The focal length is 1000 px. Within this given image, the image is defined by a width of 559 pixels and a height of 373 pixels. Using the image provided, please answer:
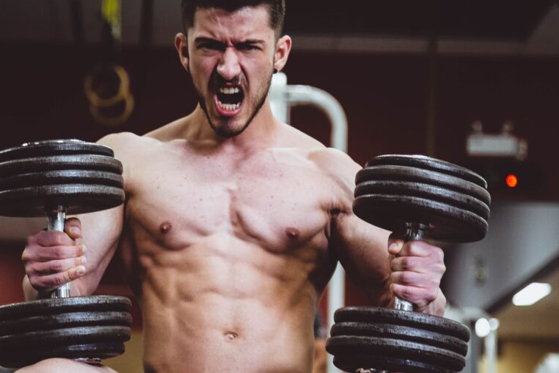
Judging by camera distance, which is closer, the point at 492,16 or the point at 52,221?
the point at 52,221

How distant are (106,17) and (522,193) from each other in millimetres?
2840

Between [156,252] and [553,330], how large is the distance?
38.8 feet

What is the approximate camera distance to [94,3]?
5894mm

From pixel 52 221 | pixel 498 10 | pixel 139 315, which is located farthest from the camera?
pixel 139 315

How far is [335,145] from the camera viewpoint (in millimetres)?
3870

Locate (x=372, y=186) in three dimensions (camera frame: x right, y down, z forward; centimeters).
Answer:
(18, 0, 194)

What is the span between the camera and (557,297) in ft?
34.3

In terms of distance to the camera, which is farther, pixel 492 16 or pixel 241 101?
pixel 492 16

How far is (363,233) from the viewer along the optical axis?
224 centimetres

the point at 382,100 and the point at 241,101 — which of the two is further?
the point at 382,100

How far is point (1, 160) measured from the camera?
76.2 inches

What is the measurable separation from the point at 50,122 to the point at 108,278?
2.26 meters

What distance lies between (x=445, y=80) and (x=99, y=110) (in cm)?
223

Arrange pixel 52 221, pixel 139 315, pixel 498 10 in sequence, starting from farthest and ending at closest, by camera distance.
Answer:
1. pixel 139 315
2. pixel 498 10
3. pixel 52 221

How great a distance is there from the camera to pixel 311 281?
2.26 metres

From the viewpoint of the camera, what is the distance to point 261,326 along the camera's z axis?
2142mm

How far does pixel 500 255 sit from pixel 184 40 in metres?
6.15

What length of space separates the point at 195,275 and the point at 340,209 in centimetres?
37

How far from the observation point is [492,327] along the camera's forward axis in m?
7.42

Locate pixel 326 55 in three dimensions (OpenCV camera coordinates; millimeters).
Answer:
(306, -853, 6519)

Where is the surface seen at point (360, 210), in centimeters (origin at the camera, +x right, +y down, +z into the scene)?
(16, 5, 198)

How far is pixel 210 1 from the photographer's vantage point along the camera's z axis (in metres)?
2.15
